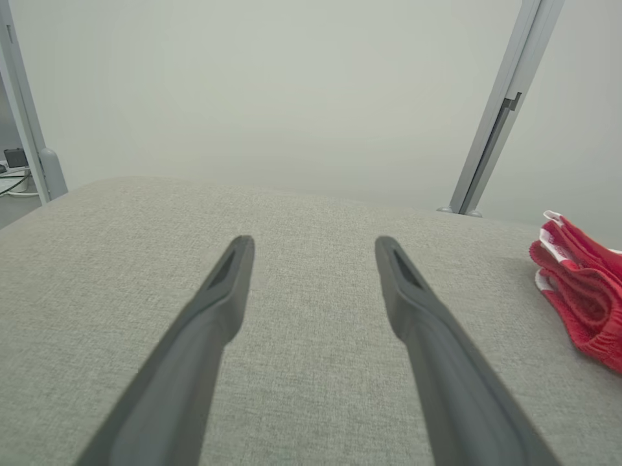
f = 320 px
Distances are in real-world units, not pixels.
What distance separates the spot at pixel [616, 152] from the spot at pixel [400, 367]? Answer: 74.6 cm
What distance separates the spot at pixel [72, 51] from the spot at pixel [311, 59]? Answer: 50.5 cm
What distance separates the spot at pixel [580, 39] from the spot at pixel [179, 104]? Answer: 78.6 cm
